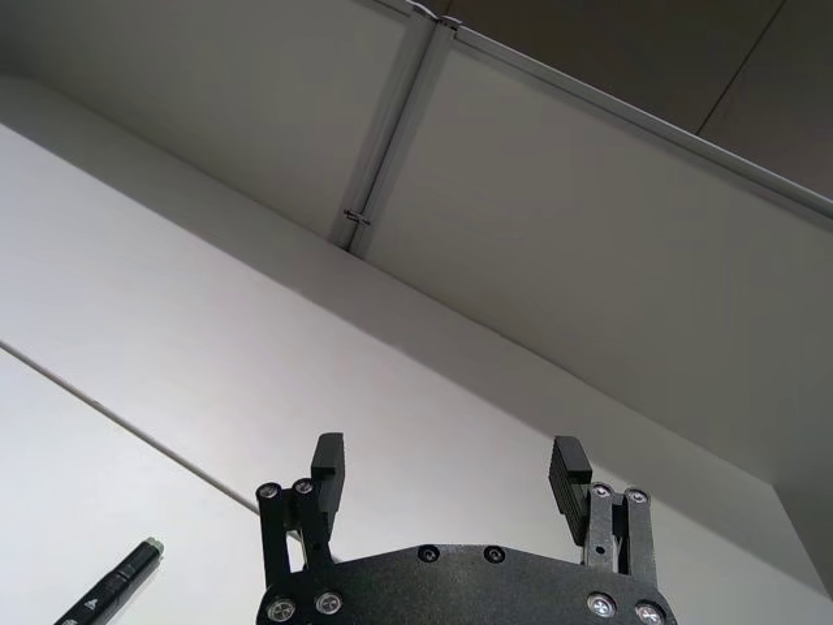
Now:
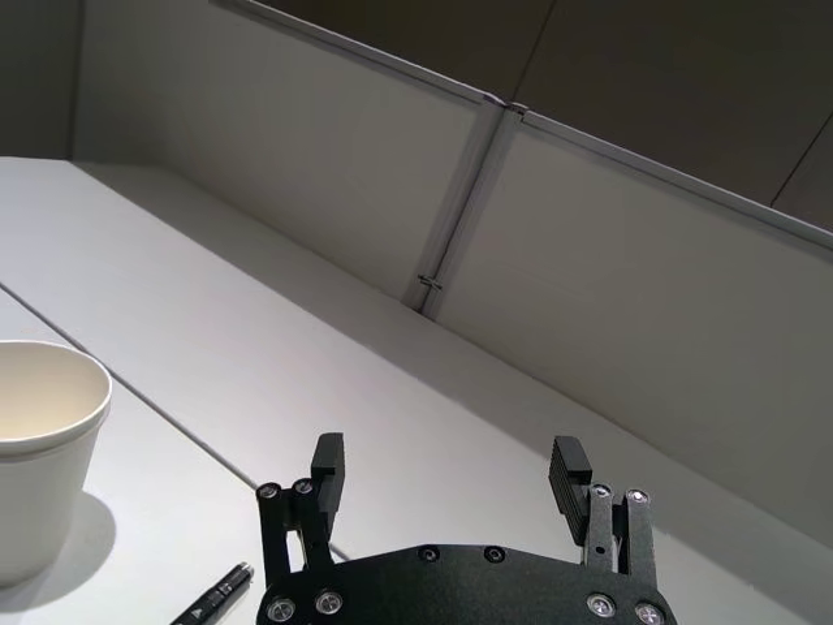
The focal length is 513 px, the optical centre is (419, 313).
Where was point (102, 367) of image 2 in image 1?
out of view
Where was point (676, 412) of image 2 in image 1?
[606, 346]
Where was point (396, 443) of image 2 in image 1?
[325, 391]
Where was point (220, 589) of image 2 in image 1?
[121, 572]
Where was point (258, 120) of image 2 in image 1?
[152, 27]
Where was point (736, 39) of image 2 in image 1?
out of view
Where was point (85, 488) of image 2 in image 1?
out of view
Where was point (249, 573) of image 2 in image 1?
[157, 550]
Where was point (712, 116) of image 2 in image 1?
[642, 49]
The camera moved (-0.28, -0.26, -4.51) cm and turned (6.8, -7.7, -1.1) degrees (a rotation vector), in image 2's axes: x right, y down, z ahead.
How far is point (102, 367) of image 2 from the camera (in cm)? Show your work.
In image 1: out of view, so can't triangulate
Estimated depth ≈ 31.4 cm
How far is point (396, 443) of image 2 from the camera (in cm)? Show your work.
In image 1: (325, 391)
Lens distortion: small
With the camera's turn undone = (325, 391) rotated by (-6.8, 7.7, 1.1) degrees = (391, 452)
Disparity in y = 452 - 443 = 9 px, too small to triangulate
Estimated depth ≈ 57.4 cm
